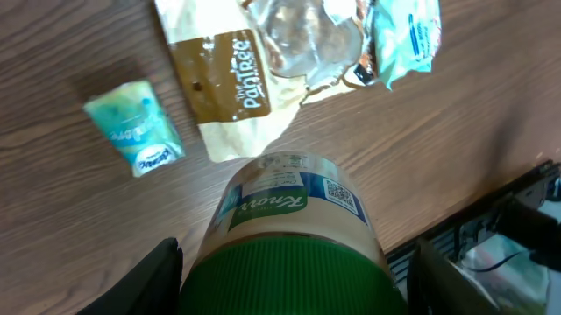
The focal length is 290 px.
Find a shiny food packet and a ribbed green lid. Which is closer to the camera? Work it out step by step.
Shiny food packet: at (125, 112), depth ≈ 22.9 cm
Ribbed green lid: at (275, 275), depth ≈ 6.4 cm
Comparison: 6.4 < 22.9
Answer: ribbed green lid
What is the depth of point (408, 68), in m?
0.311
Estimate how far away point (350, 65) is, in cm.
29.2
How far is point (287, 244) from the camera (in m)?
0.069
